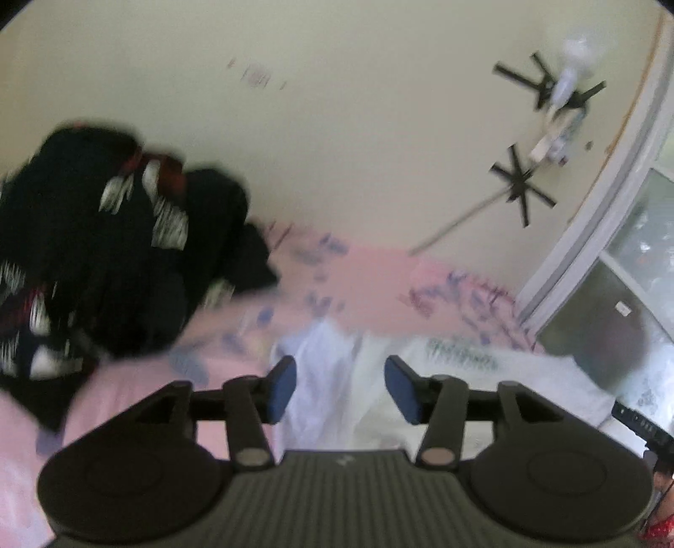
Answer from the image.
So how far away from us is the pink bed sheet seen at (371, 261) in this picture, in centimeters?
53.9 cm.
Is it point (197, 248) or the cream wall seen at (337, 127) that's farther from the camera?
The cream wall seen at (337, 127).
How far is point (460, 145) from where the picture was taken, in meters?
0.460 m.
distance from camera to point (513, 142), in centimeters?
47.0 cm.
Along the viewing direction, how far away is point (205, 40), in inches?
10.8 in.
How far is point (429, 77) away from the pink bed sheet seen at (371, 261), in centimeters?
32.2 cm.
